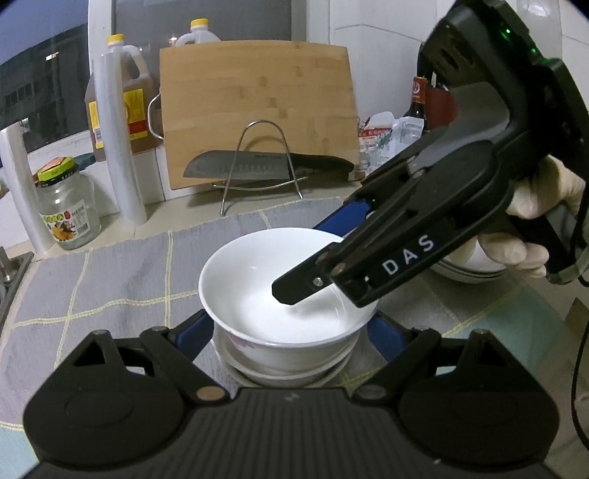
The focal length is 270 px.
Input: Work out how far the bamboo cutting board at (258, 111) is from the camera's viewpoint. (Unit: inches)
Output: 16.6 in
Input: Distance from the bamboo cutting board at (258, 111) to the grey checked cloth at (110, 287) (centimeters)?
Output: 35.6 cm
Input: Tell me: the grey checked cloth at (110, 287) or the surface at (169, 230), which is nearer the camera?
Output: The grey checked cloth at (110, 287)
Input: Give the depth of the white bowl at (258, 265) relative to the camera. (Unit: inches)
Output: 8.0 in
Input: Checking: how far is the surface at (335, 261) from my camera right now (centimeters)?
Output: 11.7 cm
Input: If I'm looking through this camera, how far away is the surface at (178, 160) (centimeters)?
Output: 39.9 cm
